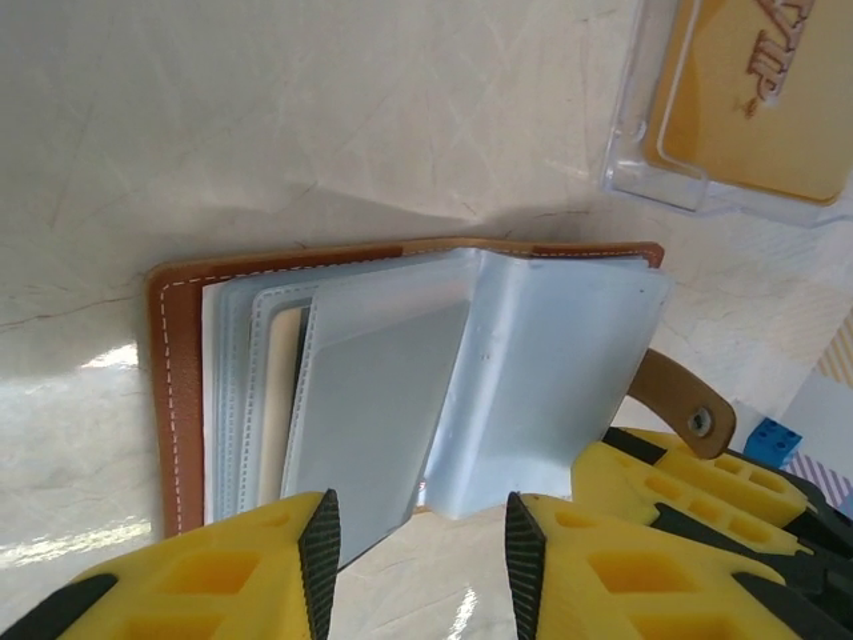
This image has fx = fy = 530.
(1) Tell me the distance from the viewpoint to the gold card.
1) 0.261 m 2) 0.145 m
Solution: 2) 0.145 m
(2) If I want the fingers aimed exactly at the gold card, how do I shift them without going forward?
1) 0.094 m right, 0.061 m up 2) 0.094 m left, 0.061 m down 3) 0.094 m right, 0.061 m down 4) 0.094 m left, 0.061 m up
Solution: 1) 0.094 m right, 0.061 m up
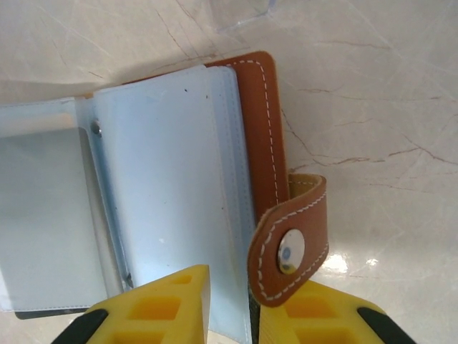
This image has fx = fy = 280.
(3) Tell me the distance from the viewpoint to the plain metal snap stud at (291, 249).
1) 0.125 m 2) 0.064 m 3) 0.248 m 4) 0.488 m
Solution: 2) 0.064 m
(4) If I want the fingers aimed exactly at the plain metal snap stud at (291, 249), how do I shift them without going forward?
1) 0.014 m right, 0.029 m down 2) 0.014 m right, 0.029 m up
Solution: 2) 0.014 m right, 0.029 m up
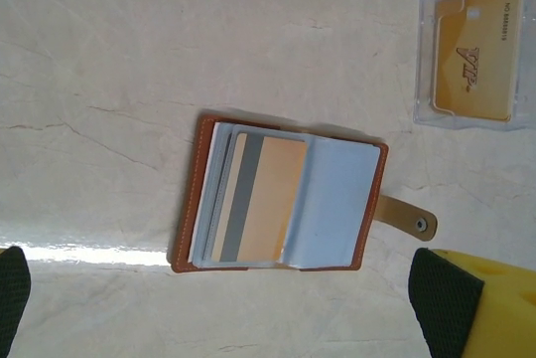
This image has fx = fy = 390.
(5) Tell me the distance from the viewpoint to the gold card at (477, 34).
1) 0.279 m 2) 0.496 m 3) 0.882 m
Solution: 1) 0.279 m
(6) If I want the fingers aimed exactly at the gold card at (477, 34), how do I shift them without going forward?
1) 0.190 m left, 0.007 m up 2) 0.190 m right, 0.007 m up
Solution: 2) 0.190 m right, 0.007 m up
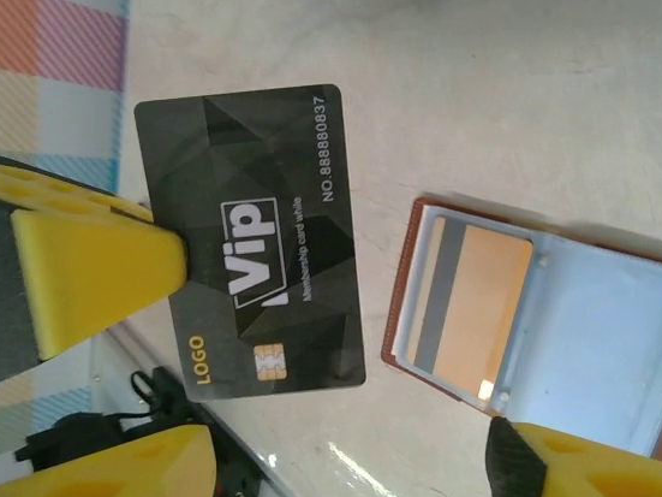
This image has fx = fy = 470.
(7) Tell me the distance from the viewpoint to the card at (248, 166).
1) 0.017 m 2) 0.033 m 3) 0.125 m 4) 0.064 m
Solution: 3) 0.125 m
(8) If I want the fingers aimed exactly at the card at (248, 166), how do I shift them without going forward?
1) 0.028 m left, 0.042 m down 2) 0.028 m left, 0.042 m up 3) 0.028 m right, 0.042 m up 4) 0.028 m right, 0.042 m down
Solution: 2) 0.028 m left, 0.042 m up
